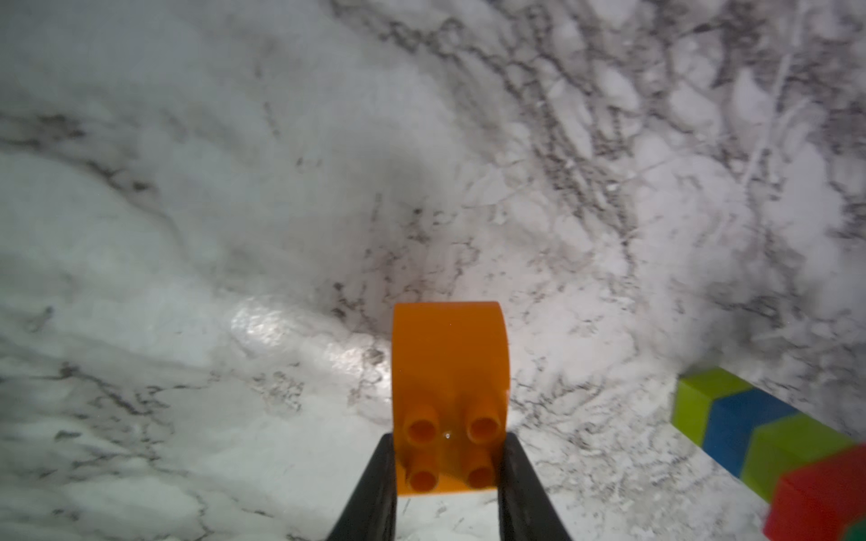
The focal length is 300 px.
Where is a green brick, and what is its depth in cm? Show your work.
Location: (714, 384)
Edge pixels: (677, 427), (727, 371)
Span in the image = sqrt((727 - 677)^2 + (427 - 371)^2) = 75 px
Real span ≈ 4.1 cm
Distance from the camera = focal length * real span / span in the image = 300 * 4.1 / 75 = 16.4 cm
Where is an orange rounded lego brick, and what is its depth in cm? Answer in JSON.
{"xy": [422, 468], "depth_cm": 7.7}
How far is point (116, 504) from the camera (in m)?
0.12
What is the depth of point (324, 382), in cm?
12.2
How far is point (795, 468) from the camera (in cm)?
12.9
